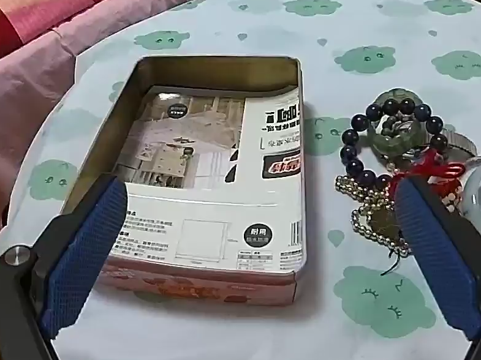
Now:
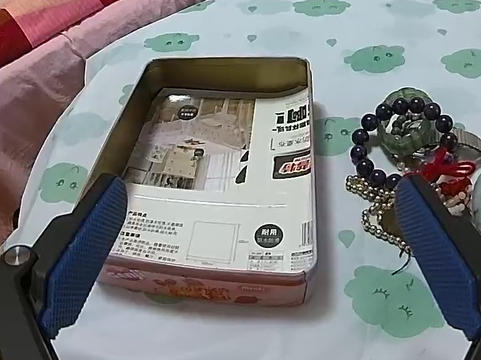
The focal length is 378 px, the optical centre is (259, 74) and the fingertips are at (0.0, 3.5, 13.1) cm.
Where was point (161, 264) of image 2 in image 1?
[150, 263]
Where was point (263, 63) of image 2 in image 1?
[254, 63]
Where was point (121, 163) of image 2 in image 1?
[110, 161]
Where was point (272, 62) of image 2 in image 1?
[262, 61]
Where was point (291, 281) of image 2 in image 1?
[281, 281]
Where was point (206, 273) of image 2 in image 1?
[195, 272]
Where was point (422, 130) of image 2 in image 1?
[412, 131]
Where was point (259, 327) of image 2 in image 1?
[249, 326]
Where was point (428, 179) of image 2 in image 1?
[423, 179]
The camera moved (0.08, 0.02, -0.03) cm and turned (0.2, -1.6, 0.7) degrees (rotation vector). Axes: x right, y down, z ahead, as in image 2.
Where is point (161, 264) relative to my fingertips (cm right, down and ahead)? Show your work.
Match in image 1: (150, 263)
Lens distortion: too large to triangulate
Estimated depth ≈ 17.5 cm
Right of the camera ≈ -5.1 cm
Down from the camera ≈ 9.9 cm
From the fingertips = (right, down, depth) − fingertips = (-5.1, 9.9, 17.5) − (0.0, 3.5, 13.1) = (-5.1, 6.4, 4.4) cm
Would closing now pinch that exact spot? no
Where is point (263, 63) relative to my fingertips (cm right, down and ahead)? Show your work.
Match in image 1: (254, 63)
Lens distortion: small
Corrected for the turn = (254, 63) rotated by (-0.2, 1.6, -0.7) degrees = (264, 64)
Parallax in x = 264 − 263 = 1 px, too small to triangulate
Estimated depth ≈ 33.2 cm
Right of the camera = (x − centre x) × depth / focal length = (263 − 259) × 33.2 / 378 = 0.4 cm
Down from the camera = (y − centre y) × depth / focal length = (63 − 74) × 33.2 / 378 = -1.0 cm
From the fingertips = (right, down, depth) − fingertips = (0.4, -1.0, 33.2) − (0.0, 3.5, 13.1) = (0.4, -4.5, 20.1) cm
Would closing now pinch that exact spot? no
